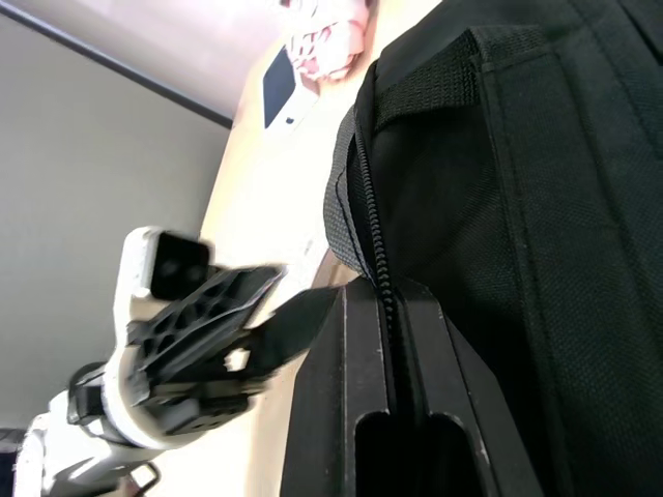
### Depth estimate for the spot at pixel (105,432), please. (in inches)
8.0 inches

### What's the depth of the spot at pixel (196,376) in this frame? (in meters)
0.180 meters

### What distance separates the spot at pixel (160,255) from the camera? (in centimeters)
23.0 centimeters

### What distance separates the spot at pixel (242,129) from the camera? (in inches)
29.8 inches

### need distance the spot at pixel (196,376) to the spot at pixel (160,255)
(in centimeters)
8.2 centimeters

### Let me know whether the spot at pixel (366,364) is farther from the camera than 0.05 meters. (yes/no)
Yes

